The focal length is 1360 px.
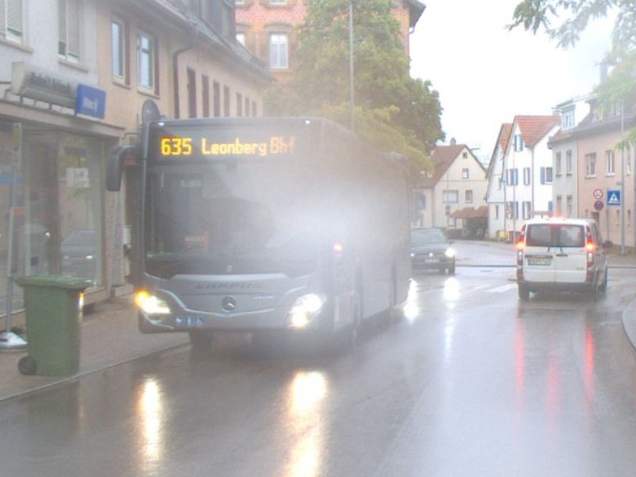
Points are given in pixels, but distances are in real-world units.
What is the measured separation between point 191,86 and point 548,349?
12022mm

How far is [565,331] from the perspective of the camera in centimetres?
3072

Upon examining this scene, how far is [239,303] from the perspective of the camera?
683 inches

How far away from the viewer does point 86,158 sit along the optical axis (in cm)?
2581

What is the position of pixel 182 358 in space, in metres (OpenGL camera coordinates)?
(-1.72, -1.47, -17.85)

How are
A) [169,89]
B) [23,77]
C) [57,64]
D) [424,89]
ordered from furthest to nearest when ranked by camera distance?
[424,89] > [169,89] > [57,64] > [23,77]

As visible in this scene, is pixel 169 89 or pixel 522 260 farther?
pixel 169 89

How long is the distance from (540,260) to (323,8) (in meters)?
35.6

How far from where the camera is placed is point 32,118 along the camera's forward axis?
789 inches

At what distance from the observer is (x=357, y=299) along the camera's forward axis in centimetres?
1968

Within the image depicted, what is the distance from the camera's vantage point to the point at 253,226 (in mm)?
17415

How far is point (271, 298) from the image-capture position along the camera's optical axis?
56.9ft

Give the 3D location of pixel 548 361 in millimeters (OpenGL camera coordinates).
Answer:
(5281, -2709, -30834)

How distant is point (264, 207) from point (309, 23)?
48761 mm

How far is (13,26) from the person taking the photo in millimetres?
22373

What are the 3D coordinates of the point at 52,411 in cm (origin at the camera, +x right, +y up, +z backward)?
(-293, -184, -1565)

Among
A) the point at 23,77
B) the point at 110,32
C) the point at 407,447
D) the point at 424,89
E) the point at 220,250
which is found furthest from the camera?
the point at 424,89

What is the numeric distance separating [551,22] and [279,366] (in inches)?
245

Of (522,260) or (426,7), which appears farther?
(426,7)

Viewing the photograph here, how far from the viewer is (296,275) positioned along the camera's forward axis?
684 inches

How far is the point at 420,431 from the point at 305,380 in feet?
21.3

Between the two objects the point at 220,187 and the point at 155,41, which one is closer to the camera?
the point at 220,187

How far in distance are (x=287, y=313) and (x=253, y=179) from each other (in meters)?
1.71
